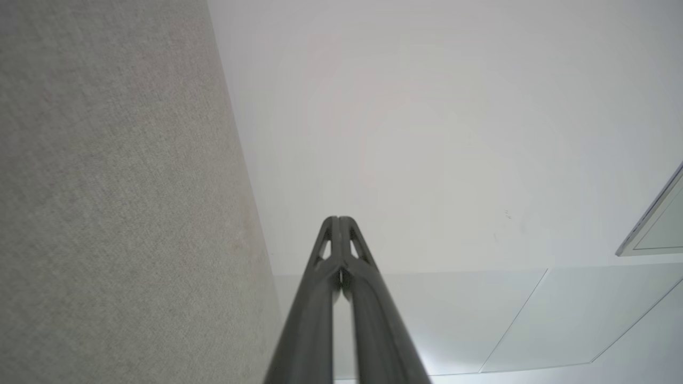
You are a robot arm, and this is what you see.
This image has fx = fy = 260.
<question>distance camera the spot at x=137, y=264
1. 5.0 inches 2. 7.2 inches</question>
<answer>2. 7.2 inches</answer>
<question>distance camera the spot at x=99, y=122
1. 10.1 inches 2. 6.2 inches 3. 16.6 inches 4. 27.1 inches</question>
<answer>2. 6.2 inches</answer>
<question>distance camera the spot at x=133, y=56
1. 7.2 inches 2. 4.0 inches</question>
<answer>1. 7.2 inches</answer>
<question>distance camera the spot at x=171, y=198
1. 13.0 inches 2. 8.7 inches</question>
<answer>2. 8.7 inches</answer>
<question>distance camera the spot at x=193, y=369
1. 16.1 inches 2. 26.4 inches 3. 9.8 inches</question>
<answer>3. 9.8 inches</answer>
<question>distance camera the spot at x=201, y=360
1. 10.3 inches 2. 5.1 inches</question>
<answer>1. 10.3 inches</answer>
